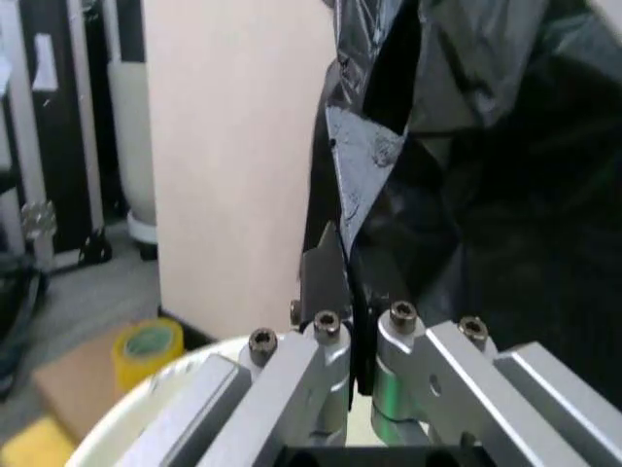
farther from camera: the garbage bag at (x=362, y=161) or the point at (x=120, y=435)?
the point at (x=120, y=435)
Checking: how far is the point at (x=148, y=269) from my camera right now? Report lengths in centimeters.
109.8cm
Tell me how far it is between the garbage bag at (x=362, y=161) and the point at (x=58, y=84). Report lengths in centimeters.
112.0cm
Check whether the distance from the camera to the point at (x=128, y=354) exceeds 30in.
no
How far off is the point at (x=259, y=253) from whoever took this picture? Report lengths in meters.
0.566m
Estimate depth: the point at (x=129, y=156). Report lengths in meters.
1.028m
